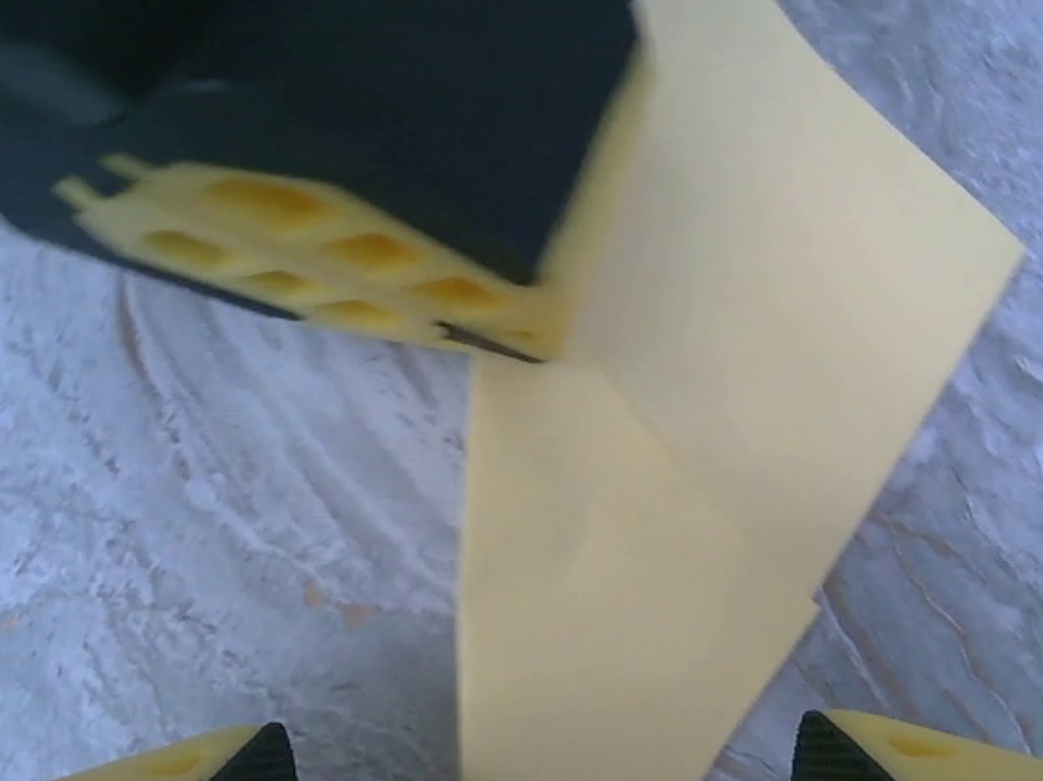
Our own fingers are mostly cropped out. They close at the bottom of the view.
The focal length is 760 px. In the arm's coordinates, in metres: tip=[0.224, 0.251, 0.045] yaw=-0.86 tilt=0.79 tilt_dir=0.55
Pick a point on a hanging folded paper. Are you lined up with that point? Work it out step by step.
Hanging folded paper: pixel (630, 642)
Going straight down, the gripper lands at: (510, 749)
Offset right in the picture ≈ 0.021 m
Offset up in the picture ≈ 0.017 m
Picture right, in the arm's axes = (cos(yaw), sin(yaw)) = (cos(-0.86), sin(-0.86)) = (0.652, -0.758)
Picture up, in the arm's axes = (-sin(yaw), cos(yaw)) = (0.758, 0.652)
Move = offset right · picture right + offset up · picture up = 0.021 · (0.652, -0.758) + 0.017 · (0.758, 0.652) = (0.027, -0.005) m
Target = tip + move = (0.224, 0.251) + (0.027, -0.005) = (0.251, 0.246) m
Distance to move = √(0.027² + (-0.005)²) = 0.027 m
Lined up (within 0.02 m)? 0.027 ≥ 0.02, so no
